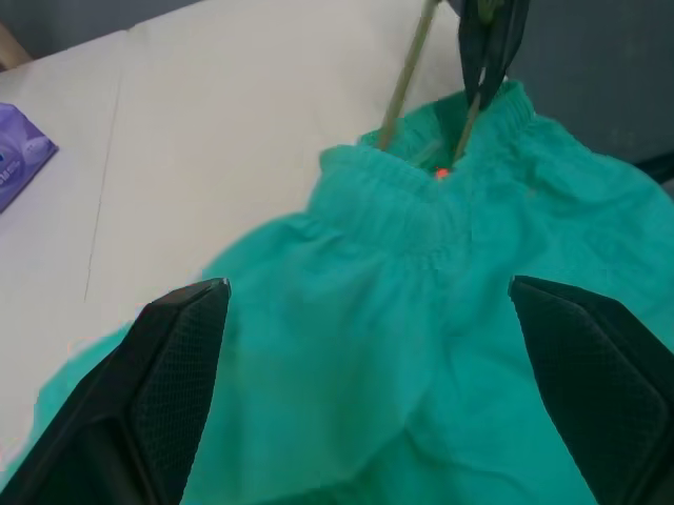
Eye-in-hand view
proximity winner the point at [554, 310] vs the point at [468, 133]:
point at [554, 310]
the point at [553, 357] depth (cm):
8.5
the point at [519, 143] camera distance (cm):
27.0
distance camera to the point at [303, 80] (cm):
41.1
